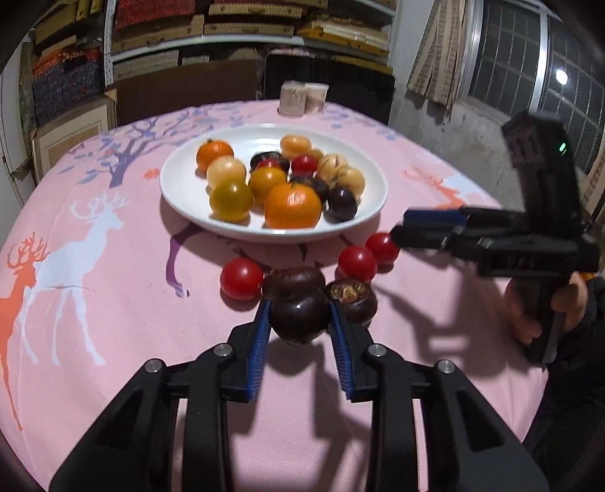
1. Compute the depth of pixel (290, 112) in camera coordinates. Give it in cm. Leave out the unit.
51.1
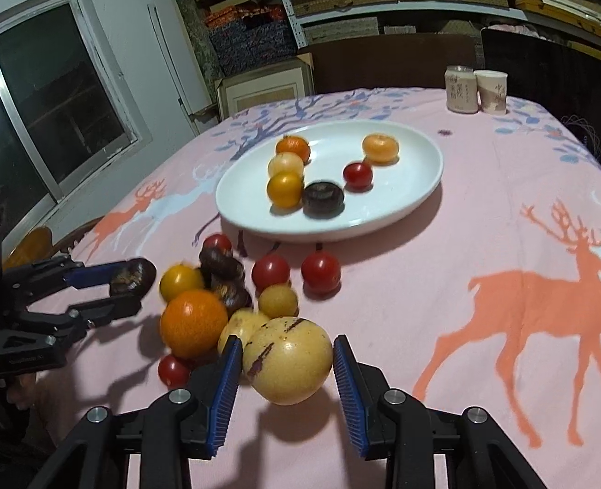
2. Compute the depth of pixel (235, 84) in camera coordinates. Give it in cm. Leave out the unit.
150.1
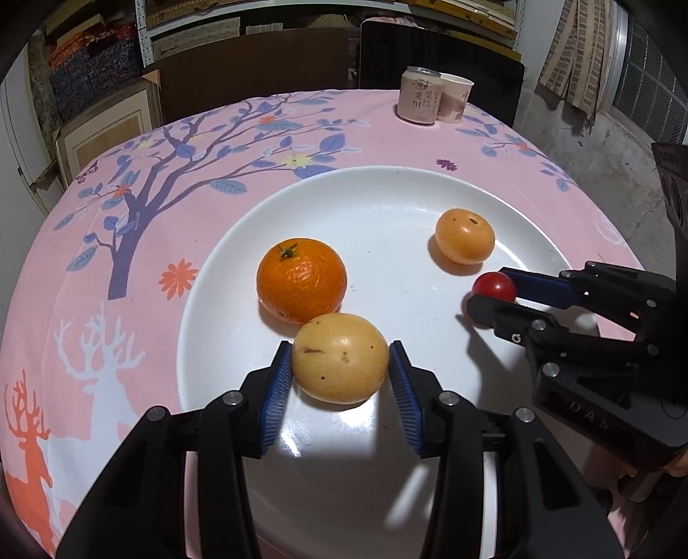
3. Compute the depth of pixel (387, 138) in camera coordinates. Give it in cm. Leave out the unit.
30.3
